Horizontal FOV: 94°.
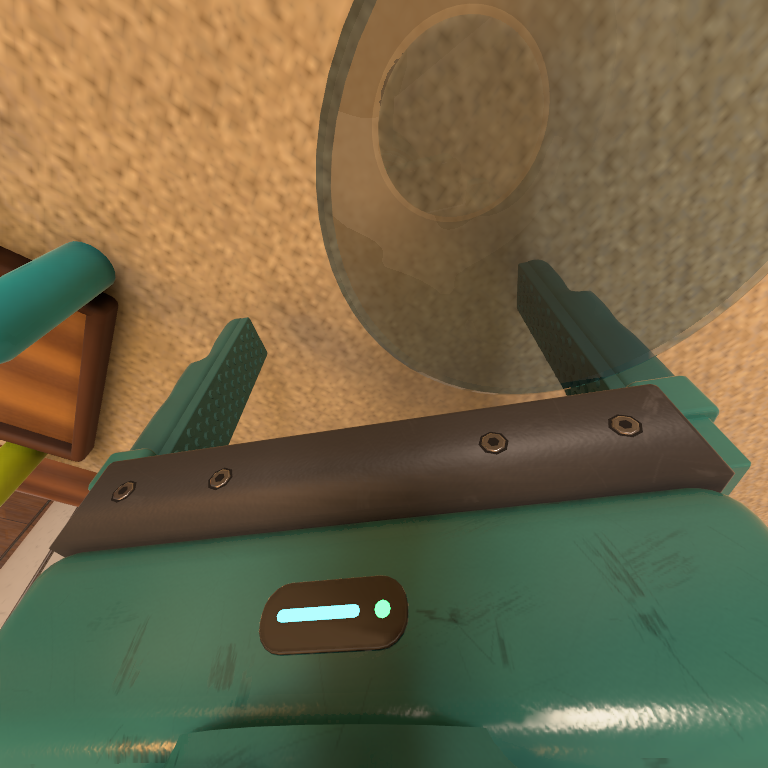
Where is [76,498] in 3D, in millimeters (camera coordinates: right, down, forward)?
(-264, 98, 303)

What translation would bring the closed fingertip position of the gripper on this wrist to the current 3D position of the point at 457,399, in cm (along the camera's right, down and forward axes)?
(4.6, 4.0, 6.5)

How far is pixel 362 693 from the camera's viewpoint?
3.8 cm

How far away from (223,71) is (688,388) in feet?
0.534

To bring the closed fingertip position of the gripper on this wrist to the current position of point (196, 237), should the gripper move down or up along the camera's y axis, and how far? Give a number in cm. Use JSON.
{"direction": "up", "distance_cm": 3.3}

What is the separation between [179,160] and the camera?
13.4cm

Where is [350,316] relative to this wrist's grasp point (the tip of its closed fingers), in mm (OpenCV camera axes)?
(-16, -3, 28)

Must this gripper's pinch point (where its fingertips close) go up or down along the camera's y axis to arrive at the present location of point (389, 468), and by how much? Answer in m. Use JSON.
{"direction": "down", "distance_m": 0.045}

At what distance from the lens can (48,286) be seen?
5.20 inches

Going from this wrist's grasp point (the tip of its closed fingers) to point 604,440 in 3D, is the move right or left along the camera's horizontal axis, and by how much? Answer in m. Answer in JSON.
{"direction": "right", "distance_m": 0.036}

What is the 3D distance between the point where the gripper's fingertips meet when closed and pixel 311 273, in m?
0.040

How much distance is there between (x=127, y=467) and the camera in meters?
0.075

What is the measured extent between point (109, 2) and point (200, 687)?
0.176m

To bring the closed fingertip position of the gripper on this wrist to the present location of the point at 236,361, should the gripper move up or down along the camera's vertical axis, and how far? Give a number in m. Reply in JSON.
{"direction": "down", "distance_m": 0.022}

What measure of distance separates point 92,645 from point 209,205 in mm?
148

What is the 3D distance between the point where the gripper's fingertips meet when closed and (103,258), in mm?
126

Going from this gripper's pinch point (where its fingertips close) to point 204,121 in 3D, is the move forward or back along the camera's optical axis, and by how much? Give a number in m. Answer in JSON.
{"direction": "back", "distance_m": 0.023}

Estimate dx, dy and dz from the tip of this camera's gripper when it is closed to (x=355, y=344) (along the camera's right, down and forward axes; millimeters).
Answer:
(-14, 9, 39)

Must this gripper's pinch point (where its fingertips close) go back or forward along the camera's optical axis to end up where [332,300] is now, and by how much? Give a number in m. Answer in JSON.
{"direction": "forward", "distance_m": 0.022}

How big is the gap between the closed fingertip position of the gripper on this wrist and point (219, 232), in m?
0.077
